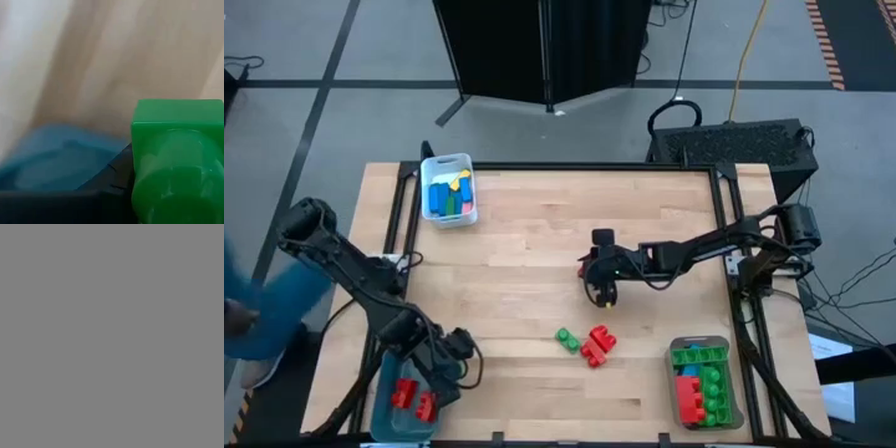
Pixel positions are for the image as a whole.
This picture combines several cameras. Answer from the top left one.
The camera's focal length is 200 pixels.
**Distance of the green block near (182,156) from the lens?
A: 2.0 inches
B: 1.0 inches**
A: 2.0 inches

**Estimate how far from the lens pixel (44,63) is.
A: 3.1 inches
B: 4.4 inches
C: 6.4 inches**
C: 6.4 inches

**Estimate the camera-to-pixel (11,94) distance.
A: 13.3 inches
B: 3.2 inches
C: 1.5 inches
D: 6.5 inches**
D: 6.5 inches

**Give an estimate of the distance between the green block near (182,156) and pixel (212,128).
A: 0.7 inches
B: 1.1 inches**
A: 0.7 inches

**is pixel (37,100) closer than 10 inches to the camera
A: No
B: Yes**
B: Yes

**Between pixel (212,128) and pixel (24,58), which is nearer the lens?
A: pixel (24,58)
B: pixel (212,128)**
B: pixel (212,128)

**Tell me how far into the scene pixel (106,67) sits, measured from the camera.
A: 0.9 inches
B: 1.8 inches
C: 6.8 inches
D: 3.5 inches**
C: 6.8 inches

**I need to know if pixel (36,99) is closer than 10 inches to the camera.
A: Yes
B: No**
A: Yes

